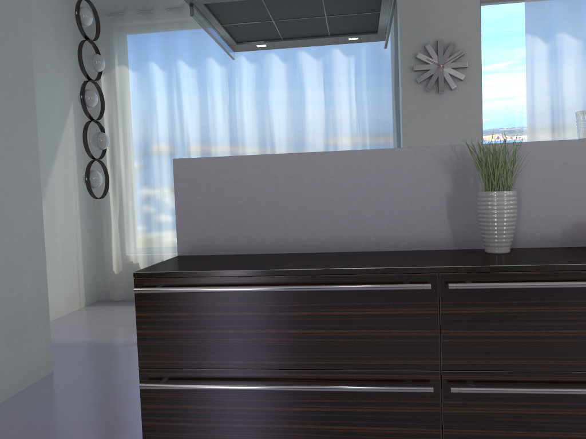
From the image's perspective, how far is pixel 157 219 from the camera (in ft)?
17.9

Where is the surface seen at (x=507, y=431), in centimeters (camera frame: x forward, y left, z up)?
(174, -73, -73)

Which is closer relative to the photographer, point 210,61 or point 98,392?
point 98,392

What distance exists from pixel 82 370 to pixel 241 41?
236 cm

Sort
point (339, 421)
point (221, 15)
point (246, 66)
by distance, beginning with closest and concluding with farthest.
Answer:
point (339, 421)
point (221, 15)
point (246, 66)

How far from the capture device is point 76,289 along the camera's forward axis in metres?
5.22

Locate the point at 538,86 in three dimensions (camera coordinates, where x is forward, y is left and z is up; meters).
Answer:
(4.87, -2.36, 1.28)

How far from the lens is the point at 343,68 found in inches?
200

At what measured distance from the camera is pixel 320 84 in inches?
200

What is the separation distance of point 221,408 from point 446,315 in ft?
2.88

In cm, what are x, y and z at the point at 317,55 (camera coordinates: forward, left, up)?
(507, -25, 165)

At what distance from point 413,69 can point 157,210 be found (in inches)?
118

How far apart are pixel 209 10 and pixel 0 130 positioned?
1443mm

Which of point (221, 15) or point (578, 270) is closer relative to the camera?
point (578, 270)

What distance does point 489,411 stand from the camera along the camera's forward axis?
174 centimetres

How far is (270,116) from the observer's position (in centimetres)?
524

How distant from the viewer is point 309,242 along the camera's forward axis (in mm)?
2263

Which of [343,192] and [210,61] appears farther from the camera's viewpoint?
[210,61]

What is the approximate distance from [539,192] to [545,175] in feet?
0.25

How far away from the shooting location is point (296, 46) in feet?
10.3

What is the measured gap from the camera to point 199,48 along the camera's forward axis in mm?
5257

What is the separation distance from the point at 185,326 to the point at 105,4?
4.76 metres

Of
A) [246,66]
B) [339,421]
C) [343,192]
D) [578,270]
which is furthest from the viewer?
[246,66]
